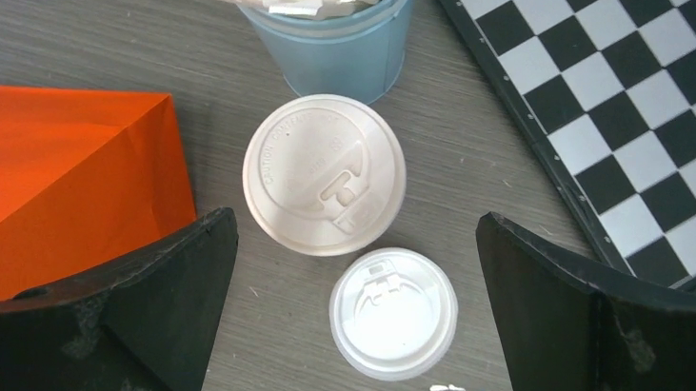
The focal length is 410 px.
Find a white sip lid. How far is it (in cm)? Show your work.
Position in the image: (323, 162)
Opposite edges: (243, 175), (406, 175)
Size in the image = 406 - 243 = 163 px
Real size: about 8.8 cm
Distance from the camera = focal length * real size / size in the image = 410 * 8.8 / 163 = 22.1 cm
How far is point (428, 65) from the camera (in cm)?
34.4
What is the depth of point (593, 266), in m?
0.094
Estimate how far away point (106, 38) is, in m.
0.353
